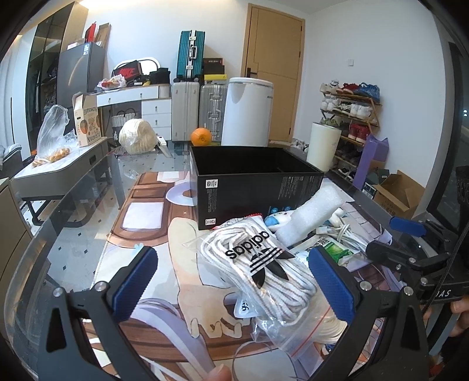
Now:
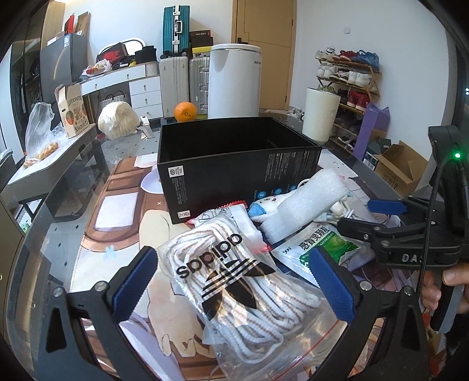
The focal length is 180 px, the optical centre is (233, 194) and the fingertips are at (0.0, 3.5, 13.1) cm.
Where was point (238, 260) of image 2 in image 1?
[269, 248]
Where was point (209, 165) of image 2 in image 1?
[236, 181]
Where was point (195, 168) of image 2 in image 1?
[225, 183]
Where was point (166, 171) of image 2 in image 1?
[203, 183]
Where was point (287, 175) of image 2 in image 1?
[295, 195]
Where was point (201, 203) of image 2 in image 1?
[225, 214]
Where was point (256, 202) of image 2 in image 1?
[270, 215]
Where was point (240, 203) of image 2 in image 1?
[258, 215]
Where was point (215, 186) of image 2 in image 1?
[239, 199]
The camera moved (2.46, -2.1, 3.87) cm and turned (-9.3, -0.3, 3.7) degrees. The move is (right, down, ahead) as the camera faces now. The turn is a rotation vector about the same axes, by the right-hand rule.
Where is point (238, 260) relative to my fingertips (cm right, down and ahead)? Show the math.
Match in image 1: (269, 248)
Lens distortion: small
Without the rotation = (269, 248) rotated by (9.3, 0.3, -3.7) degrees = (271, 215)
Disparity in y = 215 - 260 = -45 px
Pixels from centre = 215 - 194 = 21 px
Depth = (focal length × move down - pixels from centre × move ahead) / disparity = (180 × (-2.1) - 21 × 3.87) / (-45) = (-378 - 81.27) / (-45) = -459.27 / (-45) = 10.2 cm
Right of the camera ≈ 0.3 cm
Down from the camera ≈ 3.9 cm
Offset = (right, down, depth) - fingertips = (0.3, 3.9, 10.2) - (0.0, 3.5, 13.1) = (0.3, 0.4, -2.9) cm
If I closed now, would that point be between the fingertips? maybe
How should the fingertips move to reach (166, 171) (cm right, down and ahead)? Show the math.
Match in image 1: (203, 183)
Lens distortion: too large to triangulate
Depth ≈ 14.4 cm
Right of the camera ≈ -5.7 cm
Down from the camera ≈ -1.9 cm
Offset = (right, down, depth) - fingertips = (-5.7, -1.9, 14.4) - (0.0, 3.5, 13.1) = (-5.7, -5.4, 1.3) cm
If I closed now, would that point be between the fingertips? no
